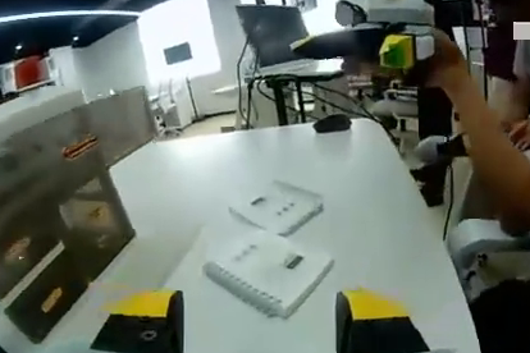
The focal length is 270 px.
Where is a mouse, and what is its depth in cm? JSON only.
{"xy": [332, 123], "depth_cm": 63.4}
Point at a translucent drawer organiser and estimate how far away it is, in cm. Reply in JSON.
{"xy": [37, 186], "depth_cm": 13.6}
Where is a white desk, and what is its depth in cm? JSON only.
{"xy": [383, 186], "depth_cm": 36.2}
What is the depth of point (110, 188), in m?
0.320
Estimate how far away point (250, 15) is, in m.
0.737
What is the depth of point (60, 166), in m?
0.155
